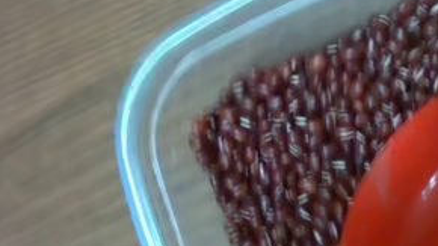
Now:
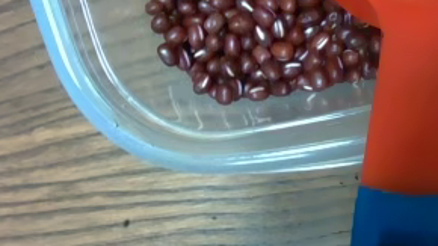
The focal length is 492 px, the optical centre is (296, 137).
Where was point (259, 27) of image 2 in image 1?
[316, 231]
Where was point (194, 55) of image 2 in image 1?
out of view
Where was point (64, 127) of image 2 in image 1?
out of view
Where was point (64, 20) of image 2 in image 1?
out of view
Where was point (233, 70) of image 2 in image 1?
out of view
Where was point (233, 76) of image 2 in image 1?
out of view
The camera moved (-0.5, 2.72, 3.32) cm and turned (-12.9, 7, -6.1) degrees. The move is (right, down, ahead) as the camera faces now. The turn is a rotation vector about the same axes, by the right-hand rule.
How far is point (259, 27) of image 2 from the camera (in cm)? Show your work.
In image 1: (316, 231)
Lens distortion: small
With the camera's turn undone = (316, 231) rotated by (12.9, -7, 6.1) degrees = (252, 118)
Disparity in y = 118 − 27 = 91 px
Pixels from centre = 118 − 137 = -19 px
Depth = (focal length × move down − pixels from centre × move ahead) / disparity = (492 × 2.72 − (-19) × 3.32) / 91 = (1338.24 − (-63.08)) / 91 = 1401.32 / 91 = 15.4 cm
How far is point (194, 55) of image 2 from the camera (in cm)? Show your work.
In image 1: out of view, so can't triangulate
Depth by eye ≈ 15.5 cm
